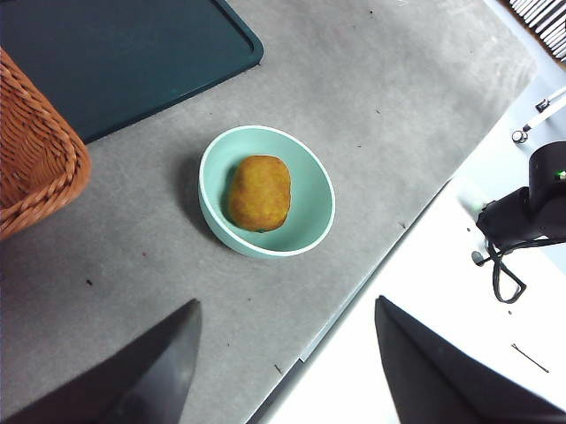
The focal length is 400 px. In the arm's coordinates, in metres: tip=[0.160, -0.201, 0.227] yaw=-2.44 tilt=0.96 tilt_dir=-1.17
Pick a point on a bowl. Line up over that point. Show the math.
Bowl: at (311, 189)
Spot straight below the gripper: (180, 394)
Offset right in the image ≈ 0.091 m
Offset up in the image ≈ 0.176 m
Image right, in the arm's axes = (cos(yaw), sin(yaw)) = (cos(-2.44), sin(-2.44)) = (-0.764, -0.645)
Image up, in the arm's axes = (-sin(yaw), cos(yaw)) = (0.645, -0.764)
Move = offset right * image right + offset up * image up = 0.091 * (-0.764, -0.645) + 0.176 * (0.645, -0.764) = (0.044, -0.193) m
Goal = tip + move = (0.160, -0.201) + (0.044, -0.193) = (0.204, -0.394) m
Distance to move = sqrt(0.044^2 + (-0.193)^2) = 0.198 m
Already lined up (within 0.02 m)? 0.198 >= 0.02, so no
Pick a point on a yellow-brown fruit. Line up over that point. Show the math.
Yellow-brown fruit: at (258, 191)
Spot straight below the gripper: (180, 394)
Offset right in the image ≈ 0.035 m
Offset up in the image ≈ 0.152 m
Image right, in the arm's axes = (cos(yaw), sin(yaw)) = (cos(-2.44), sin(-2.44)) = (-0.764, -0.645)
Image up, in the arm's axes = (-sin(yaw), cos(yaw)) = (0.645, -0.764)
Move = offset right * image right + offset up * image up = 0.035 * (-0.764, -0.645) + 0.152 * (0.645, -0.764) = (0.071, -0.139) m
Goal = tip + move = (0.160, -0.201) + (0.071, -0.139) = (0.231, -0.340) m
Distance to move = sqrt(0.071^2 + (-0.139)^2) = 0.156 m
Already lined up (within 0.02 m)? 0.156 >= 0.02, so no
